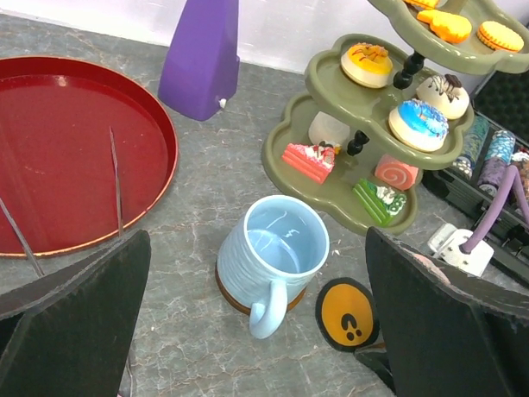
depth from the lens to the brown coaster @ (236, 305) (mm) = 398
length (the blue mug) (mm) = 130
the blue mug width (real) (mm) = 90
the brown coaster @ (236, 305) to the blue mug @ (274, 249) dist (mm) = 82
